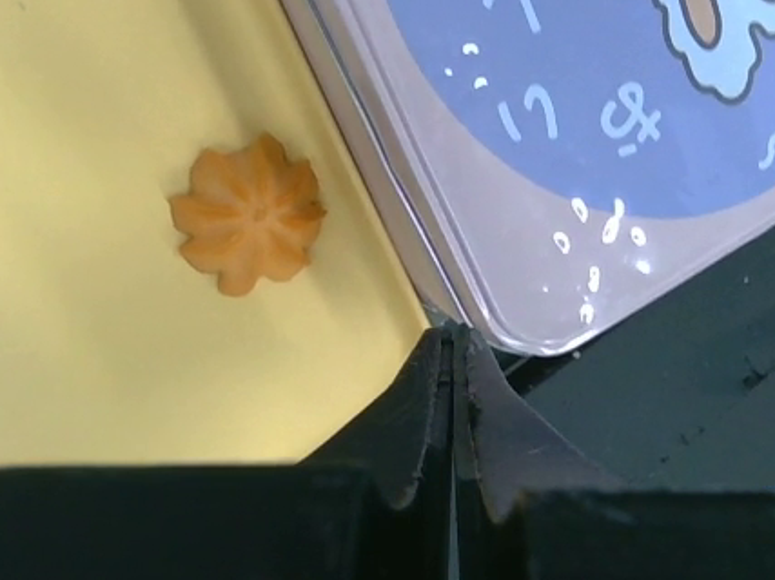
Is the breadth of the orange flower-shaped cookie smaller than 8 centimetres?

Yes

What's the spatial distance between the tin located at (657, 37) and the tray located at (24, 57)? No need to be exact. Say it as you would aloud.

Sixteen centimetres

